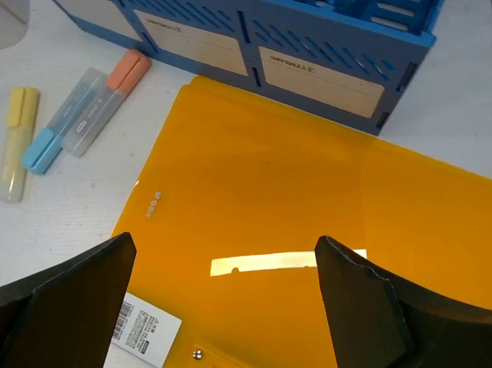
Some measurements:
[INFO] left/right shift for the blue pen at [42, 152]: 18.2 cm to the left
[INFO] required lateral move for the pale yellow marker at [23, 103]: Left
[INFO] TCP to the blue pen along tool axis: 16.3 cm
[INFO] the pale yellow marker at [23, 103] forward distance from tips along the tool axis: 21.0 cm
